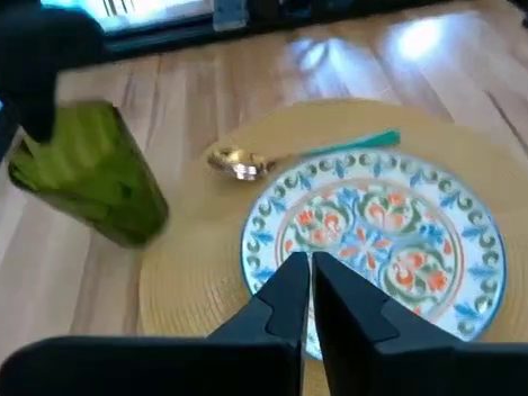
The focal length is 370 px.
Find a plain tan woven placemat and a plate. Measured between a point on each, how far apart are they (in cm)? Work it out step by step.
Plain tan woven placemat: at (193, 291), depth ≈ 29.8 cm
Plate: at (368, 206), depth ≈ 32.1 cm
Gap across the image ≈ 16.5 cm
Depth gap = 32.1 - 29.8 = 2.3 cm
Total distance = √(gap across the image² + depth gap²) = √(16.5² + 2.3²) = 16.7 cm
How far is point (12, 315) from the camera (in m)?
0.31
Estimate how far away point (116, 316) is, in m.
0.30
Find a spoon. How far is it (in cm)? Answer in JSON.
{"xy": [243, 164], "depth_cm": 36.1}
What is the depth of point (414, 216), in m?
0.31
